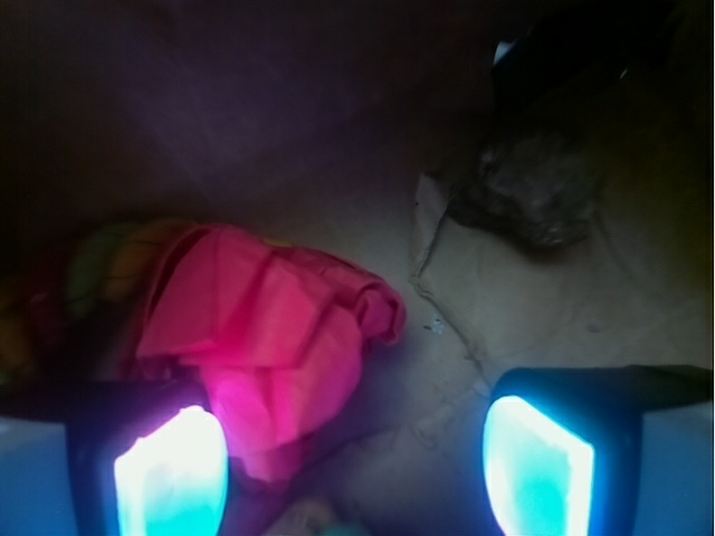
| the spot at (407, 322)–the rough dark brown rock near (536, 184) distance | 4.7 cm |
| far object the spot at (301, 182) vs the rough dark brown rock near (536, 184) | The spot at (301, 182) |
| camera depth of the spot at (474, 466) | 9.2 cm |
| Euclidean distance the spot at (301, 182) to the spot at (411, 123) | 3.7 cm |
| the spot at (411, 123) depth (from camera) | 10.8 cm |
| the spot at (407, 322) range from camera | 10.3 cm |
